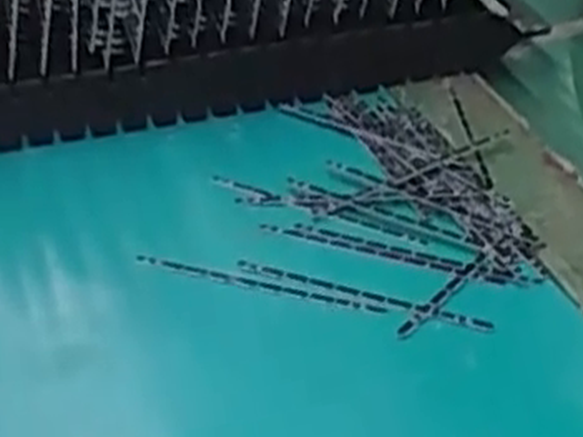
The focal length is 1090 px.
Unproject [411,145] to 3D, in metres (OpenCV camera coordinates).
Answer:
(0.057, -0.035, 0.517)

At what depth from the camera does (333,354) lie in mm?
401

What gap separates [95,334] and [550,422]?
0.563 feet

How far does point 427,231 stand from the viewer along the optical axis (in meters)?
0.46

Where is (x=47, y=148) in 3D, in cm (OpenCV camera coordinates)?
(-11.8, -3.4, 53.8)

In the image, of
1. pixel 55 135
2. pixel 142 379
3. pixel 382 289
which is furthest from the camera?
pixel 55 135

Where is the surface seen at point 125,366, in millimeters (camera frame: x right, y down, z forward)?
(-61, 54, 402)

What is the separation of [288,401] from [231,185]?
5.68 inches

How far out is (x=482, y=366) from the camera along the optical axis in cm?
39.4

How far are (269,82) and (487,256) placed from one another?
0.16 metres

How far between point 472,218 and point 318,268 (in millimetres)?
74

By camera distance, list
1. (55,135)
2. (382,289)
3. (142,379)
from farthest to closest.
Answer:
(55,135) > (382,289) > (142,379)

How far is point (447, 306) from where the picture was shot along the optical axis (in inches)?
16.65

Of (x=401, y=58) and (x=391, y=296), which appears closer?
(x=391, y=296)

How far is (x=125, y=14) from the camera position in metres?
0.54

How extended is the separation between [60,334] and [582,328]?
19.8 centimetres

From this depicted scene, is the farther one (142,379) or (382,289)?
(382,289)

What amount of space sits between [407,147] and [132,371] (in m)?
0.18

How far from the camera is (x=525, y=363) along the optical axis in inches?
15.43

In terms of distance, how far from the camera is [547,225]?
46.5cm

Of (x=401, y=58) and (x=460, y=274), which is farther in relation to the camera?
(x=401, y=58)

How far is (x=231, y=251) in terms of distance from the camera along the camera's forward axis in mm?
456

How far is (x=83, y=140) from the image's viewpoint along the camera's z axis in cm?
54.3
